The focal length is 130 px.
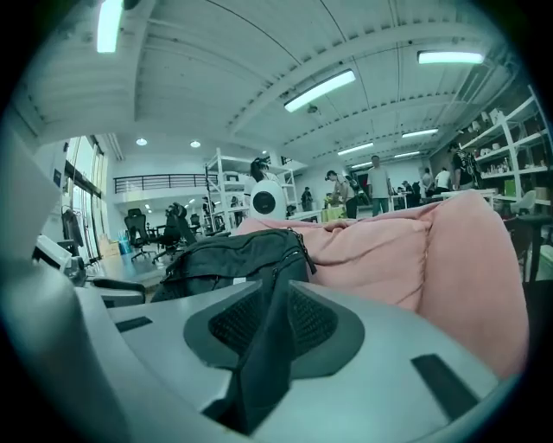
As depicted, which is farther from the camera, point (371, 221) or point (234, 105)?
point (234, 105)

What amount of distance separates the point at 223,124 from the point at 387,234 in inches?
137.28

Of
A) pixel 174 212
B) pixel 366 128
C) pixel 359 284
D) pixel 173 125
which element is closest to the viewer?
pixel 359 284

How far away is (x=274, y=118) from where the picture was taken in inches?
101.89

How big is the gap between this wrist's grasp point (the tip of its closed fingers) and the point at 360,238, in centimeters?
23.1

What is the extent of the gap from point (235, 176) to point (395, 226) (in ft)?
8.220

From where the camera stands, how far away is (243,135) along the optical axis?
9.826 ft

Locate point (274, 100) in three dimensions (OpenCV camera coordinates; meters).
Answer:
(-0.050, -2.355, 2.028)

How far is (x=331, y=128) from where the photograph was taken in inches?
125.68

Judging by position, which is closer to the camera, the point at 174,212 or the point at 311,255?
the point at 311,255

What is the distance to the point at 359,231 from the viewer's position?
0.851 ft

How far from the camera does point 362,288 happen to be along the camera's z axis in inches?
7.65

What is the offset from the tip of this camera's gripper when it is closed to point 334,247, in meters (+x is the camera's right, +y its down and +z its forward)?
(0.136, 0.005, 0.167)

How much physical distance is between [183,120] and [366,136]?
541.2 cm

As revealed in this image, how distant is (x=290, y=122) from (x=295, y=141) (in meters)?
1.047

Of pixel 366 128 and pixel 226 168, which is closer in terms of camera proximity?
pixel 226 168

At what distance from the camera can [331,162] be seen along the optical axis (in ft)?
16.913

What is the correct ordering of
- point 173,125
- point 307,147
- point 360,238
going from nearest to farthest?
point 360,238, point 173,125, point 307,147

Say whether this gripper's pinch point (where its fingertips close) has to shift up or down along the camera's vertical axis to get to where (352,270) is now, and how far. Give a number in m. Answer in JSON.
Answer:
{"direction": "down", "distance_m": 0.042}

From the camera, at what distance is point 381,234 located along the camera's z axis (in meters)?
0.219

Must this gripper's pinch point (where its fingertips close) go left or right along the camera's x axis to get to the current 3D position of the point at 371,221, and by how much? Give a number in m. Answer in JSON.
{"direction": "right", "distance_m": 0.226}

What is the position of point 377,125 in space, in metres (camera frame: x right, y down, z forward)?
(3.091, -2.935, 2.902)

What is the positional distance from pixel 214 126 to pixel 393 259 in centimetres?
360.5

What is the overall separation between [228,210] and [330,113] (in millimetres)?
3257

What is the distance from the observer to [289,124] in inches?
113.93

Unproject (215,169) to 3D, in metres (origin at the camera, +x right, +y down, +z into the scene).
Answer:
(-1.205, -1.020, 2.335)

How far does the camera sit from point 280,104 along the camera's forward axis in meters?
2.148
